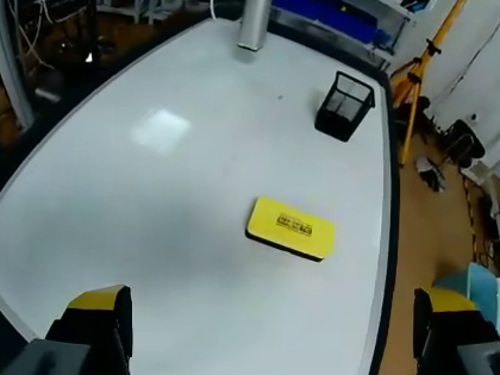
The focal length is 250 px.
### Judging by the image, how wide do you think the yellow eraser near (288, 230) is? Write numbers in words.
five centimetres

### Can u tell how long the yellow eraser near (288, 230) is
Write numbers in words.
eleven centimetres

